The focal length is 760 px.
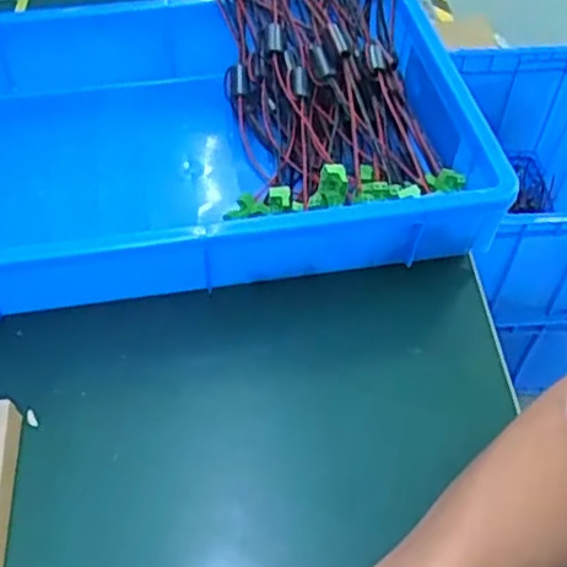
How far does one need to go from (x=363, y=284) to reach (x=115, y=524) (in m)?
0.236

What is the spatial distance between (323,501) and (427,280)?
7.28 inches

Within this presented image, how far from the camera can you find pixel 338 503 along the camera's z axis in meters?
0.447

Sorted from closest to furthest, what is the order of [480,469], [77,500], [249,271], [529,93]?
[480,469] → [77,500] → [249,271] → [529,93]

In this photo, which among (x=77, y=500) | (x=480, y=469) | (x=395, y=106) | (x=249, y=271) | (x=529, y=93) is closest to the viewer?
(x=480, y=469)

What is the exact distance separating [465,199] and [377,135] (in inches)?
4.48

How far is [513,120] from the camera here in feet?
3.926

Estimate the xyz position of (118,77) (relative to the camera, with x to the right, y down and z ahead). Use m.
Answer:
(-0.144, -0.179, 0.657)

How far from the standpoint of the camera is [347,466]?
0.466 m

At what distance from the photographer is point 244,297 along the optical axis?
0.540 meters

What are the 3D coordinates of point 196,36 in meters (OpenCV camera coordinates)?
(-0.071, -0.204, 0.623)

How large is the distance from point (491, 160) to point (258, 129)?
19.8cm

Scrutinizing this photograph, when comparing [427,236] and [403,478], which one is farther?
[427,236]

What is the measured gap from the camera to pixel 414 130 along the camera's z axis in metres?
0.579

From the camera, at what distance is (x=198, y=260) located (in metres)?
0.501

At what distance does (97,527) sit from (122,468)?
0.039 meters

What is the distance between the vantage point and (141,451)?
466 mm

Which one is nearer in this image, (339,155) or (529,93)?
(339,155)

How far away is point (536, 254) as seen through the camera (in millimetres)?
1002

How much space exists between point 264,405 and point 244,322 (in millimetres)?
64

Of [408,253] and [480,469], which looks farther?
[408,253]

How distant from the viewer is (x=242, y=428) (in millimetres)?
483

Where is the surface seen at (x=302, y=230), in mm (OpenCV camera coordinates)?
(12, -35, 490)
